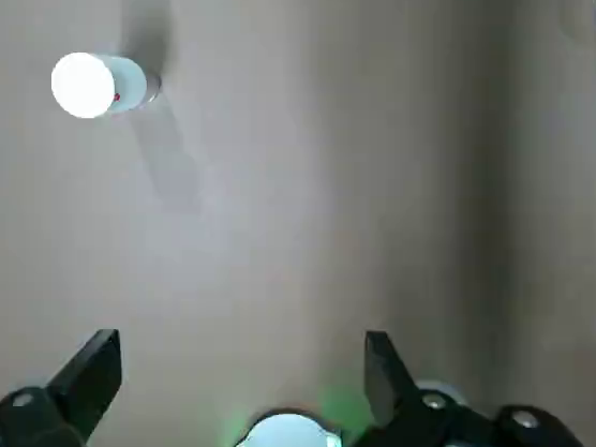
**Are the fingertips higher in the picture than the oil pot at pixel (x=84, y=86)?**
No.

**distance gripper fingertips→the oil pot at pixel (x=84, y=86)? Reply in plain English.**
The oil pot at pixel (x=84, y=86) sits 321 mm from the gripper's fingertips.

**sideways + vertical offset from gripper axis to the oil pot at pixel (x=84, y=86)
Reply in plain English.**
In the tool frame, pointing the fingers straight at the oil pot at pixel (x=84, y=86) calls for a shift of 166 mm left and 128 mm up.

